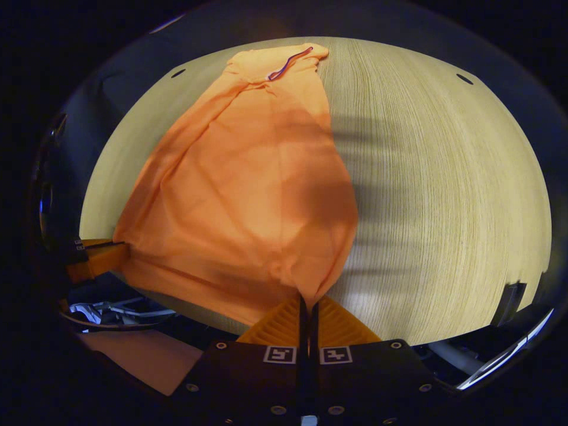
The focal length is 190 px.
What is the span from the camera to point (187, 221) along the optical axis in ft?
0.562

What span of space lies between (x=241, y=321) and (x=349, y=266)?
113 millimetres

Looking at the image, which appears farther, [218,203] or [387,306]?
[218,203]

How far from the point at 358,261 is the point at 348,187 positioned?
0.227 feet

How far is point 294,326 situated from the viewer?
9.4 centimetres

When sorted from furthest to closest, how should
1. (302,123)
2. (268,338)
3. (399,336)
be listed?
(302,123) → (399,336) → (268,338)

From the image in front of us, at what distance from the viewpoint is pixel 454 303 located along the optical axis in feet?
0.340

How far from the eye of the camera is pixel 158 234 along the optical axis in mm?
175

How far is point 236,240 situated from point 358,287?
11.1 cm

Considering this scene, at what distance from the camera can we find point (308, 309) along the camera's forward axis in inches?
4.61

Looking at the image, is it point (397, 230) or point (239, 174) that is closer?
point (397, 230)

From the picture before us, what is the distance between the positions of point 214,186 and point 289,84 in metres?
0.178

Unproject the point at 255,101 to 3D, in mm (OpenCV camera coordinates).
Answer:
(-39, -157, 198)

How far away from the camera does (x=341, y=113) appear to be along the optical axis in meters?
0.180

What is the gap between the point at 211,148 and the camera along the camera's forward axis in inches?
7.44

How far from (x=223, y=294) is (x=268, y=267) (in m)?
0.055

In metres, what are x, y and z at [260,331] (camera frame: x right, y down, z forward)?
(-0.015, 0.075, 0.088)

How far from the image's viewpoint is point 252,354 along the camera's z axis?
0.060 metres

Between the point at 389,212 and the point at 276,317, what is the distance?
0.416 feet

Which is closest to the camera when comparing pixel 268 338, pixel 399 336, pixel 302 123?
pixel 268 338

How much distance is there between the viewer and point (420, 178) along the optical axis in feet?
0.466

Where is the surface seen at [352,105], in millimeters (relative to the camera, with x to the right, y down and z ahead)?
(76, -147, 182)
